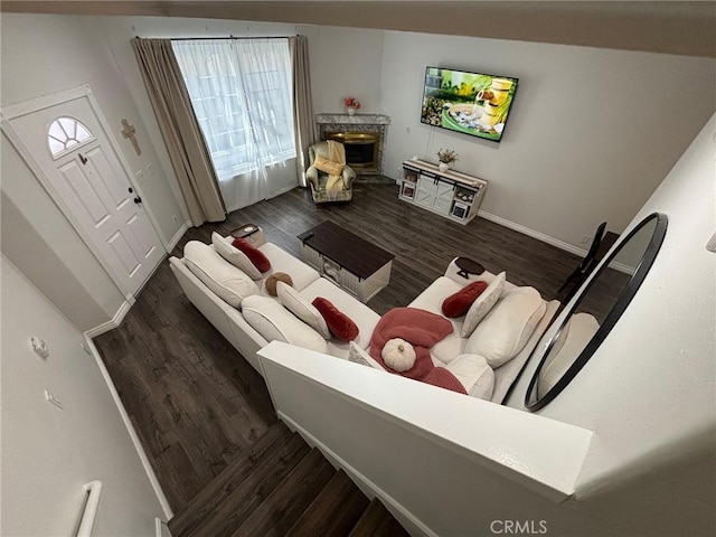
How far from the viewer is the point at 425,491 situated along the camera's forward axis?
3.65 ft

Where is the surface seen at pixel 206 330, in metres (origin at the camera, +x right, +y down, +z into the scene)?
(-1.49, 0.61, 2.92)

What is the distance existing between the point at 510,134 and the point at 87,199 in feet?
15.3

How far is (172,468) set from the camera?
81.0 inches

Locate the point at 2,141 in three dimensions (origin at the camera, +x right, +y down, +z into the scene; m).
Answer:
(-2.39, -0.86, 2.00)

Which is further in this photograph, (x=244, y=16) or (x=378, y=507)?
(x=378, y=507)

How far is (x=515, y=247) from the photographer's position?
402 cm

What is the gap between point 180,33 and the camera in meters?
3.27

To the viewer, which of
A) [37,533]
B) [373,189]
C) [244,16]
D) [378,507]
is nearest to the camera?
[244,16]

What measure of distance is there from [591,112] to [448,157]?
165cm

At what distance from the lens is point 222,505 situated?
66.1 inches

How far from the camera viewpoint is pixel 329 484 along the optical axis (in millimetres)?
1640

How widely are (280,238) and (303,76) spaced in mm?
2418

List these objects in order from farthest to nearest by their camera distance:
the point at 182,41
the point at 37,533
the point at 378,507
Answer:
1. the point at 182,41
2. the point at 378,507
3. the point at 37,533

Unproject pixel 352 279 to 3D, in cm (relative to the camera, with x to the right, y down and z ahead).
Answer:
(-5, 11, 311)

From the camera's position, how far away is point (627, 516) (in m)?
0.47

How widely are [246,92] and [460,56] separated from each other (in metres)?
2.84

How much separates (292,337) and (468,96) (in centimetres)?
380

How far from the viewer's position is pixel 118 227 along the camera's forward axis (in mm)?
2986

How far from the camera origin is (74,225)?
8.22ft

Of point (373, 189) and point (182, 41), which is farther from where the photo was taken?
point (373, 189)

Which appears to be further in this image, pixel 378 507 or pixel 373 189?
pixel 373 189

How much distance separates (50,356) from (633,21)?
2.58 metres
